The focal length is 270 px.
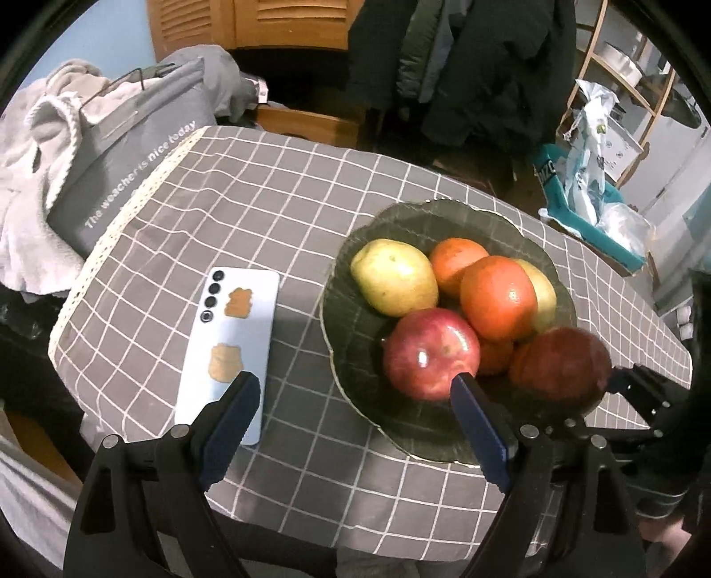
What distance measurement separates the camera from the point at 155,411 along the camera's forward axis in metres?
0.174

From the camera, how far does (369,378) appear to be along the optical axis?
21.0 centimetres

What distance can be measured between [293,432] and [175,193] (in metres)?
0.308

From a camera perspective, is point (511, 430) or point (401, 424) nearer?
point (511, 430)

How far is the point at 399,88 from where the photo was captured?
419 millimetres

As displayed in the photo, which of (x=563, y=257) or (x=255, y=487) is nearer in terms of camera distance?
(x=255, y=487)

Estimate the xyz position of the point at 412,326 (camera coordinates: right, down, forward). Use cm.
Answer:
(4.0, 1.8, 18.3)

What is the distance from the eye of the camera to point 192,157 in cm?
29.4

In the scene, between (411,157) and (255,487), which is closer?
(255,487)

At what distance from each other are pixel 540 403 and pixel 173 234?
1.180 ft

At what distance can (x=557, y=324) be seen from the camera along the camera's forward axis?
0.696 feet

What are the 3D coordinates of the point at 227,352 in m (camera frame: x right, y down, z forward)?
(-0.104, 0.043, 0.206)

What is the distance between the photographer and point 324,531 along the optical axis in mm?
147

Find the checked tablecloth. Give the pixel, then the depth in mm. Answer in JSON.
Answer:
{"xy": [266, 200], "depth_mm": 289}

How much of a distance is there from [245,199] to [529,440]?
1.078 ft

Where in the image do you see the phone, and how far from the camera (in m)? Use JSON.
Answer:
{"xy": [231, 347], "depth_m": 0.209}

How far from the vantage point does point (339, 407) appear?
20.4 centimetres

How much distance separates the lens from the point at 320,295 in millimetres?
254

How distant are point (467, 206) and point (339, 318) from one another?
175 millimetres
